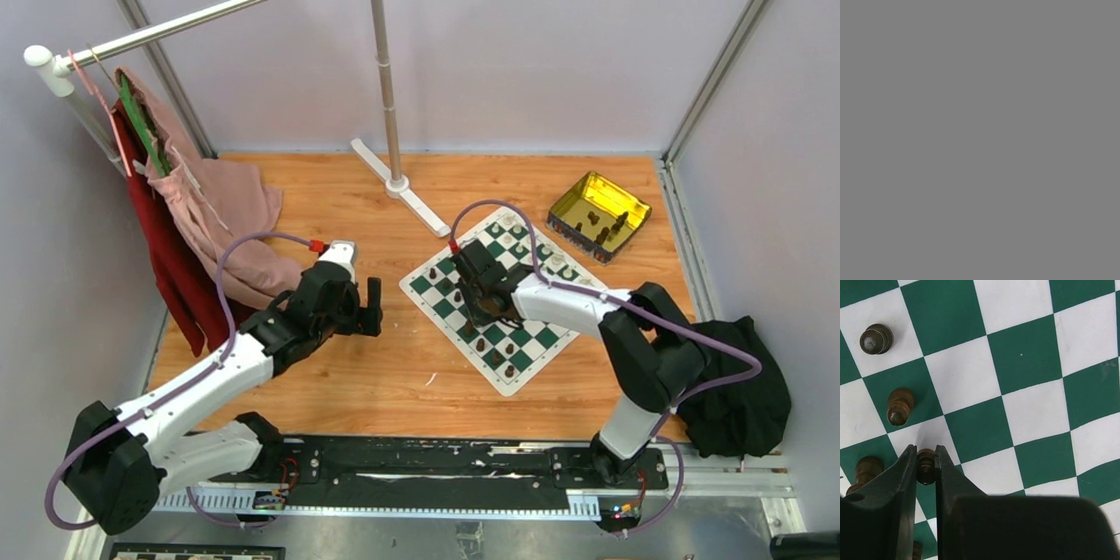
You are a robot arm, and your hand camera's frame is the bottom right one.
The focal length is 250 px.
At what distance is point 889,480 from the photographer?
0.285 ft

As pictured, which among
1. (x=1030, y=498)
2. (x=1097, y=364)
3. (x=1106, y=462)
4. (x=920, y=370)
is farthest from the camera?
(x=1106, y=462)

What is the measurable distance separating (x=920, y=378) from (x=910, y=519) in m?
0.078

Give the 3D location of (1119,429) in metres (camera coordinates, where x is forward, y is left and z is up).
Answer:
(0.188, -0.093, -0.007)

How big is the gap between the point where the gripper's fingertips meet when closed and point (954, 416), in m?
0.028

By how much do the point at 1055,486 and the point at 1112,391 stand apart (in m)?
0.075

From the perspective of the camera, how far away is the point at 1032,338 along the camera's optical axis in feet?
0.492

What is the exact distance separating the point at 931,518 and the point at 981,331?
0.134 meters

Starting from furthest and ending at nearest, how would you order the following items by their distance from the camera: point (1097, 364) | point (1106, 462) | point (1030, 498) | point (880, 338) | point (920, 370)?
point (1106, 462)
point (1097, 364)
point (920, 370)
point (880, 338)
point (1030, 498)

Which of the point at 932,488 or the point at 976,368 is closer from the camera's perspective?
the point at 976,368

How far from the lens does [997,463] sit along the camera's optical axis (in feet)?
0.580

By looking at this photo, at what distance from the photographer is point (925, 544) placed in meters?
0.190

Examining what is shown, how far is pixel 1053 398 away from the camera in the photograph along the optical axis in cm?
16.8

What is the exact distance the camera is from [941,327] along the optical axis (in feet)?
0.446

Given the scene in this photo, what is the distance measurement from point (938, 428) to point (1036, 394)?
0.065m

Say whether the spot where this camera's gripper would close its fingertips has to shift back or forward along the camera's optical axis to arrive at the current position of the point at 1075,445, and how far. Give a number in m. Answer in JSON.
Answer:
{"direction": "forward", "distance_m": 0.039}

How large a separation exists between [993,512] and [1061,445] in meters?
0.159

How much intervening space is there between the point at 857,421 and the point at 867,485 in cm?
7.4

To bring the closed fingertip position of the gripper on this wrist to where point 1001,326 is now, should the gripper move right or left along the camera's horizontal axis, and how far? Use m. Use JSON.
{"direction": "right", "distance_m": 0.043}

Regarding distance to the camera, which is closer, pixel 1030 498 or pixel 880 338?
pixel 1030 498

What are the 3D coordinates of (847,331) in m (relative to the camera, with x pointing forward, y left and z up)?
(0.125, 0.071, 0.048)

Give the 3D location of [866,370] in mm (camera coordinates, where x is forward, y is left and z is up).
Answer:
(134, 64, 28)

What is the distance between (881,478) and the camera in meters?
0.089

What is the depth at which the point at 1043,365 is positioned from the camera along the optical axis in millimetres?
158

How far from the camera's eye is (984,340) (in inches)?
5.67

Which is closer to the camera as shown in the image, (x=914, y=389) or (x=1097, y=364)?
(x=914, y=389)

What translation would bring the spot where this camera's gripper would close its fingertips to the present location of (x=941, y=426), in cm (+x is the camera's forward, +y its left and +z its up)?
(1.1, -0.7, 1.5)
